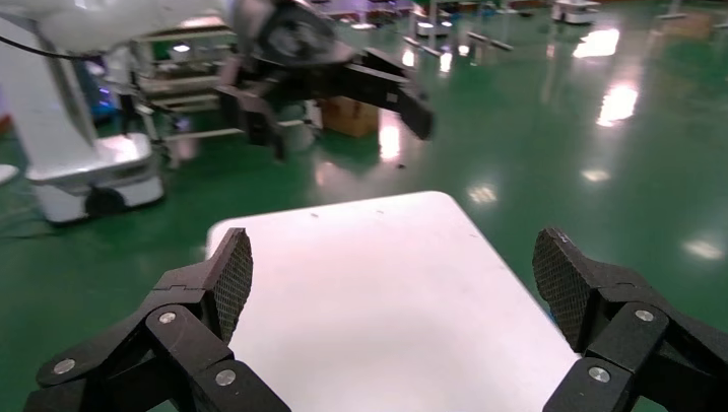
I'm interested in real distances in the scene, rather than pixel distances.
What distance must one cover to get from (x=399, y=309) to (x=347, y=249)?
0.616ft

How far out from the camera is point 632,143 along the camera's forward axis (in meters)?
2.72

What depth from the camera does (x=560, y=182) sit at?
2.38m

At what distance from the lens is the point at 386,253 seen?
0.87 meters

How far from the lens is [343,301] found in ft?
2.50

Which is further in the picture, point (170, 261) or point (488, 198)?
point (488, 198)

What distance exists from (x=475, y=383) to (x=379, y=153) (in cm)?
218.5

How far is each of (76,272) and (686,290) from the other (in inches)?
97.05

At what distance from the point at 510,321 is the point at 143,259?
1.70 meters

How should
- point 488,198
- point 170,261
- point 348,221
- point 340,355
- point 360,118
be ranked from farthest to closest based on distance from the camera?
point 360,118 → point 488,198 → point 170,261 → point 348,221 → point 340,355

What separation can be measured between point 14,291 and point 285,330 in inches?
65.69

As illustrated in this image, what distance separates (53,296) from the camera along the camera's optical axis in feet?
5.69

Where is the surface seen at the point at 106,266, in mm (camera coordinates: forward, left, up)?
(1891, 1114, -261)

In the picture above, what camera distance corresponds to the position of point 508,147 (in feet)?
8.99

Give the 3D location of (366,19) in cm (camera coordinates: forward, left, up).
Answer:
(519.1, -2.2, 216.5)

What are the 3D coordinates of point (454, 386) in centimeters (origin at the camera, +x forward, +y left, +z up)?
(62.0, -12.8, -25.6)

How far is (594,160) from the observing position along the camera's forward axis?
100.91 inches

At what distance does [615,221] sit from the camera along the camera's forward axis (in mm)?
2056

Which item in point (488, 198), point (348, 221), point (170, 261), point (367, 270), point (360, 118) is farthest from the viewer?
point (360, 118)

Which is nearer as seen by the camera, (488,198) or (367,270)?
(367,270)

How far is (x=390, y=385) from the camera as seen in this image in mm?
623

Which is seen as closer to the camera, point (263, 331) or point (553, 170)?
point (263, 331)

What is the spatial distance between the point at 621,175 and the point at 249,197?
2.02 m
